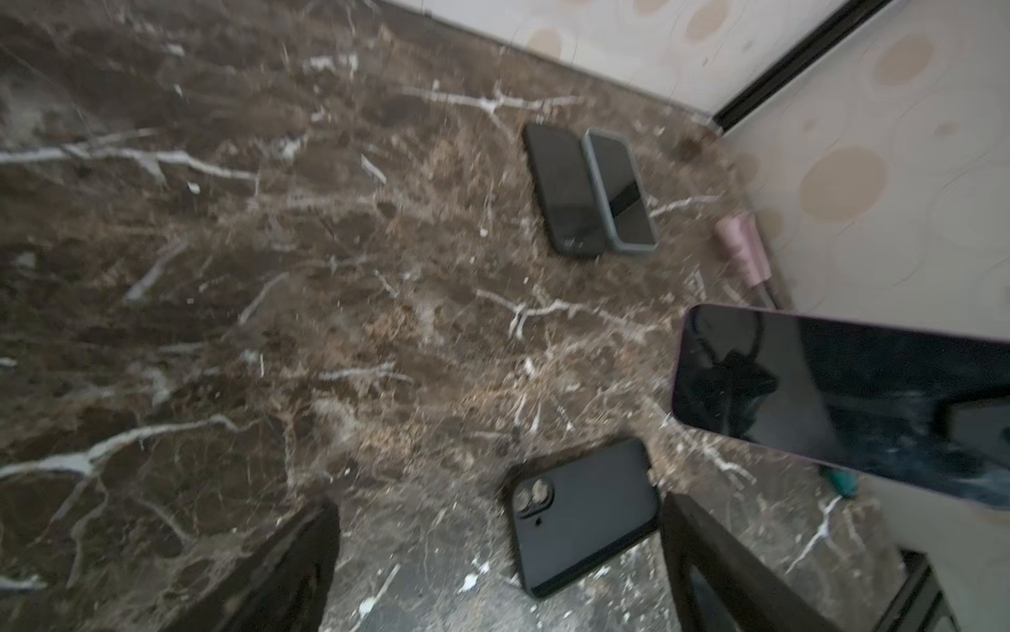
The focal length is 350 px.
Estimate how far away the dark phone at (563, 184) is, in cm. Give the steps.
Actual span: about 15.1 cm
Edge pixels: (546, 124), (583, 256)
Apparent span = sqrt((583 - 546)^2 + (256 - 124)^2) = 137 px
Depth = focal length * actual span / apparent span = 350 * 15.1 / 137 = 38.6 cm
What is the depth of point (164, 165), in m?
0.23
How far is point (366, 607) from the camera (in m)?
0.20
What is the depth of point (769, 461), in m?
0.41
